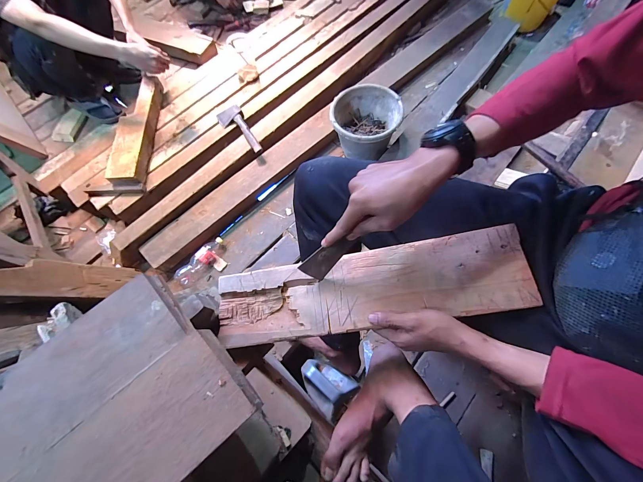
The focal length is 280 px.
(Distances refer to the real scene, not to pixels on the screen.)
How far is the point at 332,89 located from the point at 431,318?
119.7 centimetres

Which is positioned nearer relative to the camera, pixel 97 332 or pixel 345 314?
pixel 97 332

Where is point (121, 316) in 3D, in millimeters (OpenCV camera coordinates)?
(-240, 91, 331)

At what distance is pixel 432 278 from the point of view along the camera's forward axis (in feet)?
1.345

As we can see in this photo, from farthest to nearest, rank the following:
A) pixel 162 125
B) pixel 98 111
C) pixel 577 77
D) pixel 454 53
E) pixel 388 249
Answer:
pixel 454 53 → pixel 98 111 → pixel 162 125 → pixel 388 249 → pixel 577 77

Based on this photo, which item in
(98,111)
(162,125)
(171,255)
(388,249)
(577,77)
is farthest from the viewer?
(98,111)

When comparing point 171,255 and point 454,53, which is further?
point 454,53

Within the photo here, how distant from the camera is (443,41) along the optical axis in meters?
1.405

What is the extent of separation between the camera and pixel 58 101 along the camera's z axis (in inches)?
53.47

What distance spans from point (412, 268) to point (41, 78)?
5.424 ft

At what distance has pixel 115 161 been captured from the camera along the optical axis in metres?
1.030

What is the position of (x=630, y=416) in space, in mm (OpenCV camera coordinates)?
(297, 168, 265)

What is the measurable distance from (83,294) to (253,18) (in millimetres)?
1634

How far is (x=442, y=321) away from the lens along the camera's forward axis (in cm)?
36.7

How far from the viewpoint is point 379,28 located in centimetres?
137.2

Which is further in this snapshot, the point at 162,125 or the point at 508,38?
the point at 508,38

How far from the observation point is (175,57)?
56.77 inches

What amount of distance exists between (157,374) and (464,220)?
46.0cm

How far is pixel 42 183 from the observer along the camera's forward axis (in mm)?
1084

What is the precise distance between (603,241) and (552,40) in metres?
1.527

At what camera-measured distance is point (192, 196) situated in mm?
1070

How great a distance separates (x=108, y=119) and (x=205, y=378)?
60.65 inches

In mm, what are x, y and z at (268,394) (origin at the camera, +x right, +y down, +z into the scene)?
(-82, 237, 424)
